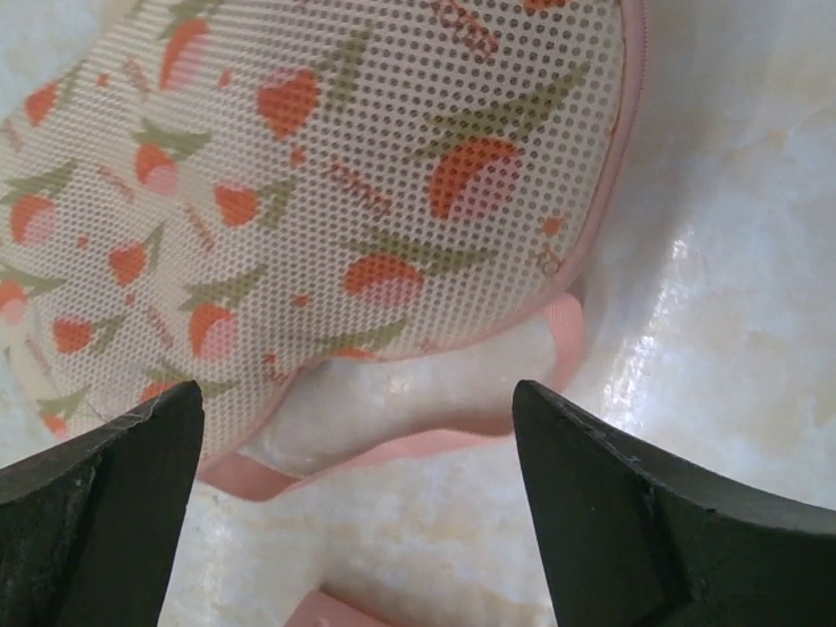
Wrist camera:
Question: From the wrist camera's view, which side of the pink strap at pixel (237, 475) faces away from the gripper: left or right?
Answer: left

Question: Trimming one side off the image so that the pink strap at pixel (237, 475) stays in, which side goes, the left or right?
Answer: right

